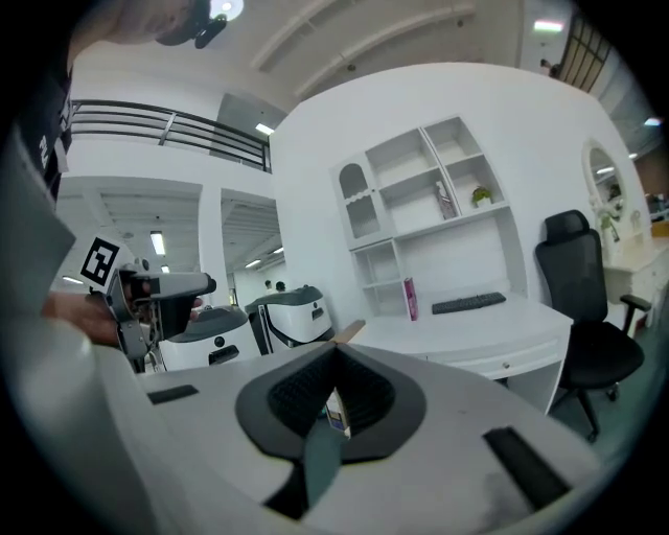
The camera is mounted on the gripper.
1. Depth of point column 244, row 193 from the viewer? In m, please. Use a full sentence.
The distance between the lens and point column 244, row 193 is 1.85 m.
2. Who is nearer to the camera, point column 281, row 234 or point column 464, row 321? Use a full sentence.
Out of point column 281, row 234 and point column 464, row 321, closest to the camera is point column 464, row 321.
3. Can you tell how far point column 232, row 206 is from the camera? In m, please. Use a full sentence.
The camera depth at point column 232, row 206 is 2.12 m.
